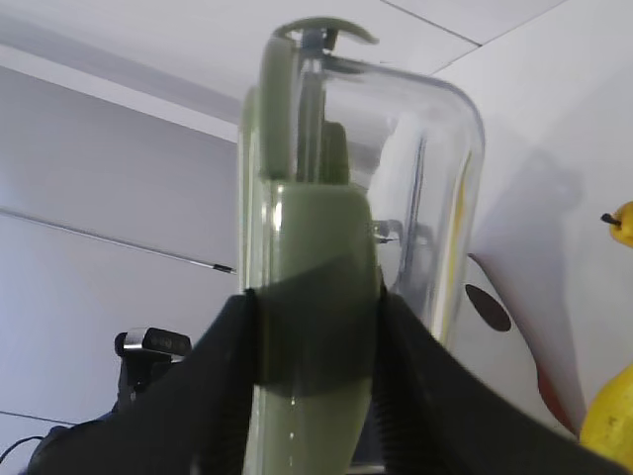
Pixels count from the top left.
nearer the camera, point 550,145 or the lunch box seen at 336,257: lunch box seen at 336,257
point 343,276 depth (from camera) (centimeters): 9.8
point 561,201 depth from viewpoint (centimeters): 44.1
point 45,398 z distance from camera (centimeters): 104.1
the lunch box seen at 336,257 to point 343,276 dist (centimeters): 0.4
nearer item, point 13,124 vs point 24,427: point 24,427
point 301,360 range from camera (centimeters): 9.9
